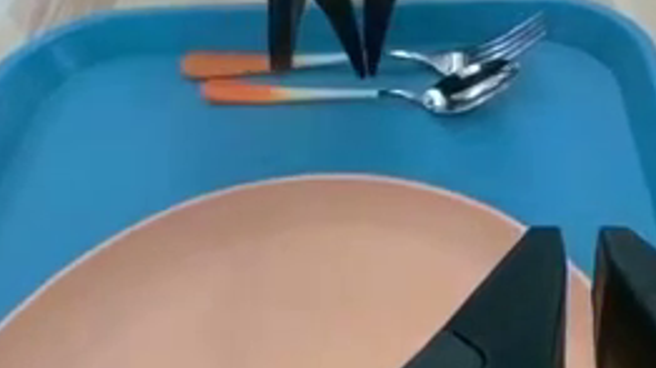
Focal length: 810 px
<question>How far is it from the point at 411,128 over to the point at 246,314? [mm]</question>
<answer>130</answer>
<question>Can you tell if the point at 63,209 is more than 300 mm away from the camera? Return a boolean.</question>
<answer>True</answer>
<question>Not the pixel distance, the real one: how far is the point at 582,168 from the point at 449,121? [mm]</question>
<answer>74</answer>
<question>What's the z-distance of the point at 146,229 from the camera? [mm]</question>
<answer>352</answer>
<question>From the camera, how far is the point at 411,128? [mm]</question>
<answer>422</answer>
